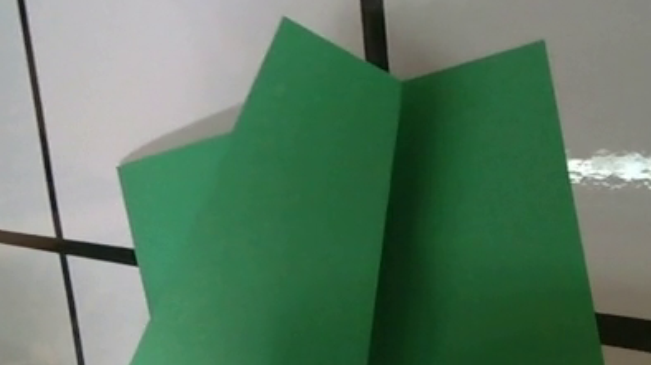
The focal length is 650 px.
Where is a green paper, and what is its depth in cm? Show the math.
Location: (255, 341)
Opposite edges: (156, 297), (371, 326)
Span in pixels = sqrt((371 - 156)^2 + (326 - 297)^2) = 217 px
Real span ≈ 3.2 cm
Distance = focal length * real span / span in pixels = 650 * 3.2 / 217 = 9.6 cm
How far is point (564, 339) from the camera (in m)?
0.081
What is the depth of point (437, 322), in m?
0.092
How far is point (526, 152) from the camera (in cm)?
8.0
